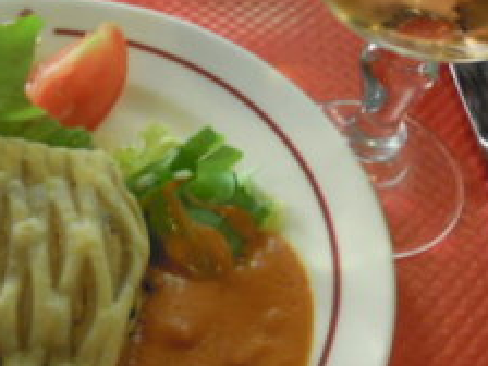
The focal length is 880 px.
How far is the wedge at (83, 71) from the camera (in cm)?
33.1
